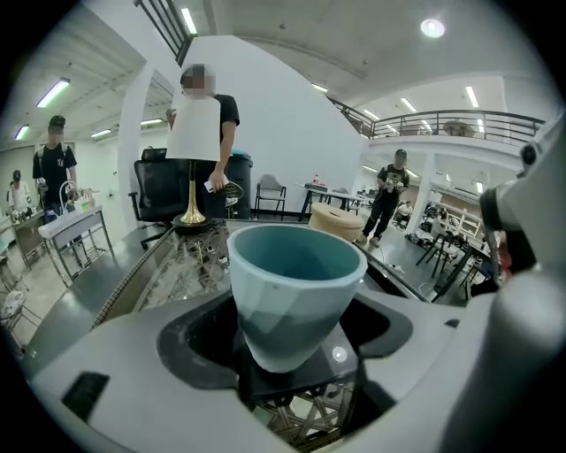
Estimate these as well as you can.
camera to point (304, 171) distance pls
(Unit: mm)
2536 mm
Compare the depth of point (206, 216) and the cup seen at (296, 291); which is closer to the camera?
the cup seen at (296, 291)
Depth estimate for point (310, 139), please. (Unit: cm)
233.3 cm
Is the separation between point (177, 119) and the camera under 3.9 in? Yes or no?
no
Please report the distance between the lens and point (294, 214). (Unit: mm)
2790 mm
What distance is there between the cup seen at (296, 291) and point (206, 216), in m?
0.464 m
